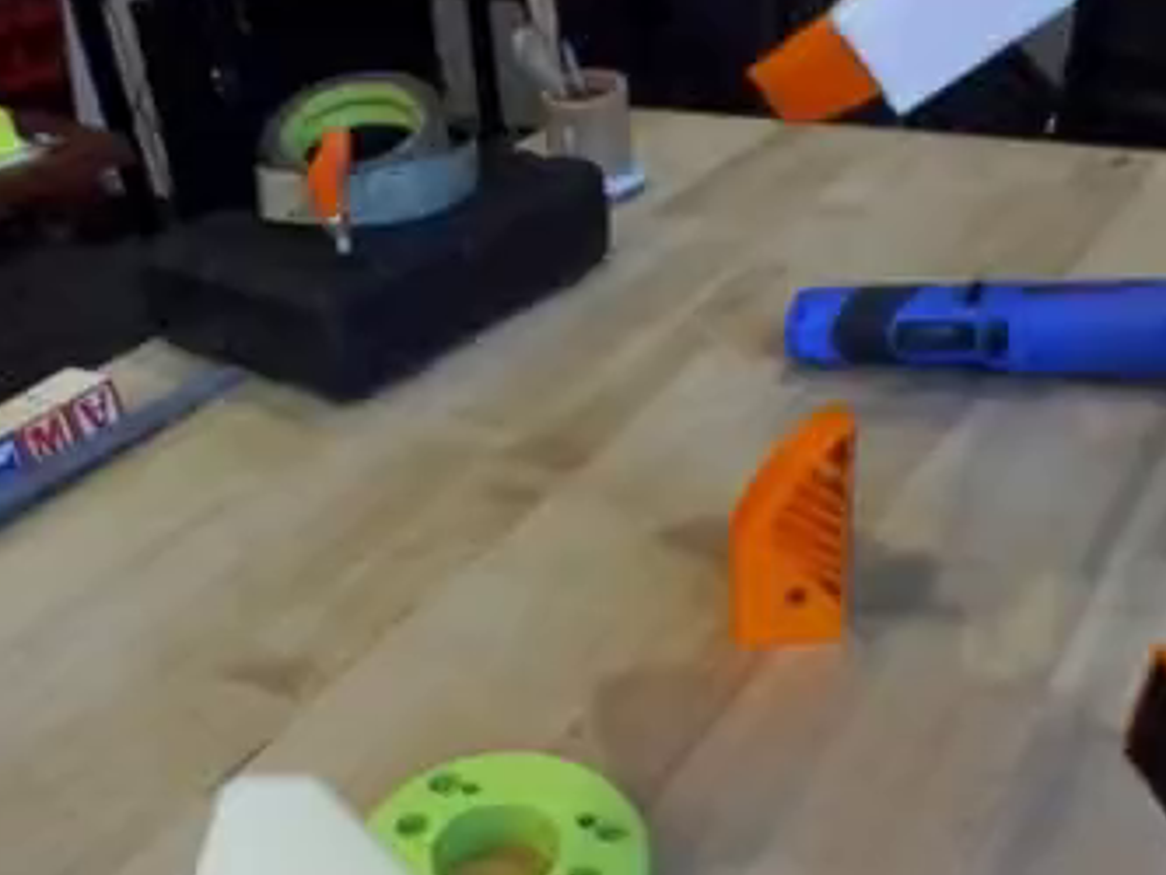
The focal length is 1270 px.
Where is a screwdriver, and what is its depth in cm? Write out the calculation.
Position in the image: (1017, 327)
Edges: (1031, 281), (1031, 376)
Span in the image = 376 - 281 = 95 px
True span ~ 4.3 cm
Distance = focal length * true span / span in the image = 1270 * 4.3 / 95 = 57.5 cm
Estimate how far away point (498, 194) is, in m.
0.720
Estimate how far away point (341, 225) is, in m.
0.614
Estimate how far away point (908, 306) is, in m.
0.609
